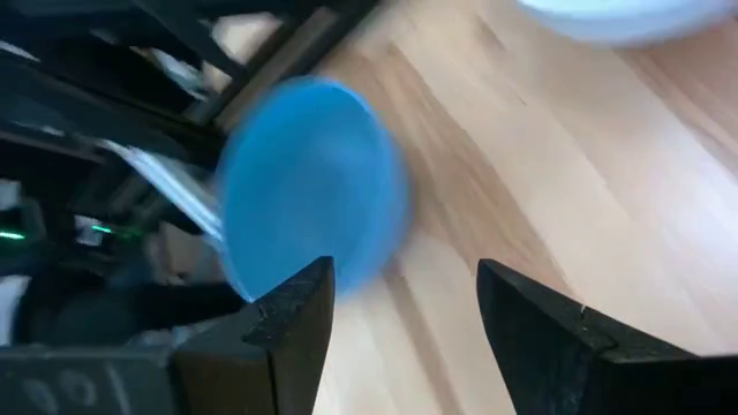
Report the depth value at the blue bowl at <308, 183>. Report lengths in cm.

About 31.0 cm.

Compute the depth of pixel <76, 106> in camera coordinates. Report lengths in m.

About 0.285 m.

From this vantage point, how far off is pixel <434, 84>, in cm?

About 28.2 cm.

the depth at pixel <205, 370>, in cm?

About 4.2 cm.

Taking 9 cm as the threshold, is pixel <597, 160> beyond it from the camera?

Yes.

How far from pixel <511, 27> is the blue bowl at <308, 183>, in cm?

About 19.0 cm.

